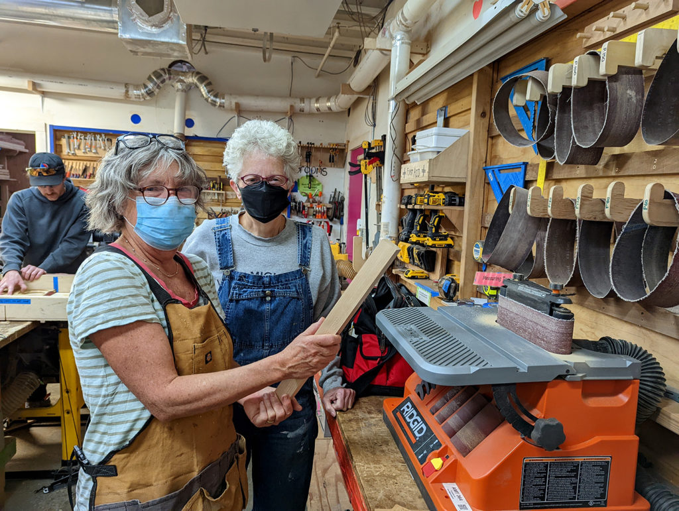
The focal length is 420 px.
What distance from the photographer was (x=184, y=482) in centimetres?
103

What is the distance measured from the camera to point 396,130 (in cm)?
347

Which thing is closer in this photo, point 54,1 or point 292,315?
point 292,315

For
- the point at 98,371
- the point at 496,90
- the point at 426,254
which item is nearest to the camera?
the point at 98,371

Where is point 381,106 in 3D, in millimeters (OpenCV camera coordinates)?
(449, -1591, 4488)

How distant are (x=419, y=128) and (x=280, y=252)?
2.20 m

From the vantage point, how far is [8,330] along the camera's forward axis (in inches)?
87.4

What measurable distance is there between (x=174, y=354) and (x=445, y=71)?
2.05 metres

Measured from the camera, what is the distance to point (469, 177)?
7.41 ft

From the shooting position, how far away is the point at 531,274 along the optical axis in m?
1.44

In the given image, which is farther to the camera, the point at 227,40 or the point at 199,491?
the point at 227,40

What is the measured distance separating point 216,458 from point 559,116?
1400 millimetres

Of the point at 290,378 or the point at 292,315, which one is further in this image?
the point at 292,315

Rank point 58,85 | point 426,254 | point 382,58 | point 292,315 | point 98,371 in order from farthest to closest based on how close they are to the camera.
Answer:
point 58,85 > point 382,58 > point 426,254 > point 292,315 > point 98,371

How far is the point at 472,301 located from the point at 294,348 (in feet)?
3.37

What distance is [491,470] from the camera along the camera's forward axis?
2.71ft

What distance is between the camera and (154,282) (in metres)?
0.99

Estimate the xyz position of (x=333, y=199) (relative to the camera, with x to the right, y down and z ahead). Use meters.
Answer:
(-0.09, -0.86, 6.40)

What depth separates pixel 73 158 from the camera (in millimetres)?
5887

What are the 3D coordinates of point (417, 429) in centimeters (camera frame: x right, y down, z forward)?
(21, 46, 112)

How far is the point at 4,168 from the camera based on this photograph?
5914 mm

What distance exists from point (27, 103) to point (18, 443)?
482 centimetres

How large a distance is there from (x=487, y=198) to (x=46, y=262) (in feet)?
10.4
